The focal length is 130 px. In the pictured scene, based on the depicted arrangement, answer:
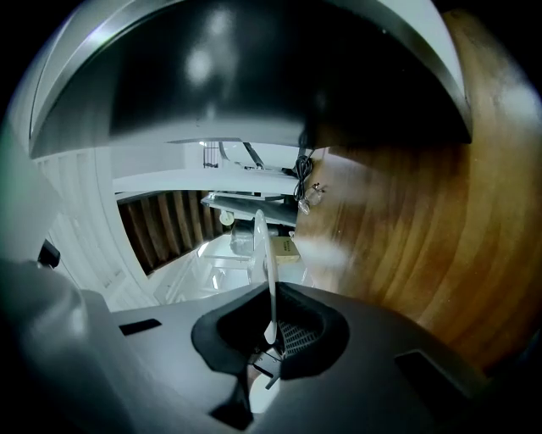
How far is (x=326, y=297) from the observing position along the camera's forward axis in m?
0.073

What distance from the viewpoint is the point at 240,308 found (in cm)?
6.5

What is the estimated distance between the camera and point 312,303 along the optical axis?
68 millimetres

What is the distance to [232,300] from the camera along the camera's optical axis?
0.071m

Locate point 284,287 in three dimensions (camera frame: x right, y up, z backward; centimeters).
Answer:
(0.9, -5.0, -8.9)

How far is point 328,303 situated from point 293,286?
0.030 meters

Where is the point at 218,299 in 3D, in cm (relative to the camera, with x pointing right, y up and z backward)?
(-3.3, -5.0, -7.0)

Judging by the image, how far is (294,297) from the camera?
0.247ft

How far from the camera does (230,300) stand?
0.070m

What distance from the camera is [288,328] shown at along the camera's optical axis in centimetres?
8.0

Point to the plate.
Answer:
[268, 254]

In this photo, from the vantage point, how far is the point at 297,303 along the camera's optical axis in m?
0.072
